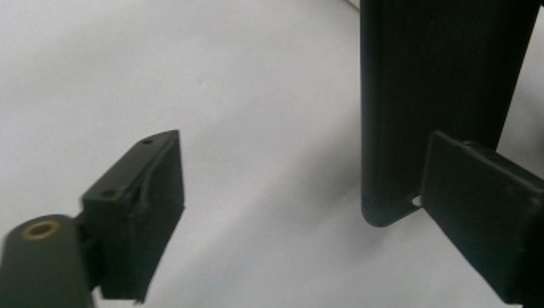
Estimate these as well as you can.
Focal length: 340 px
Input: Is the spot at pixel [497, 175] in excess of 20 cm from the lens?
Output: no
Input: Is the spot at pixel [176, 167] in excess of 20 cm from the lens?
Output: no
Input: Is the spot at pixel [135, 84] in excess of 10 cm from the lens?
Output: yes
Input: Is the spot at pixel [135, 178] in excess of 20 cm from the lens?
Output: no
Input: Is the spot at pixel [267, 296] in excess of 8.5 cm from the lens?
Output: yes
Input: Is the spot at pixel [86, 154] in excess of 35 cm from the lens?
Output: no
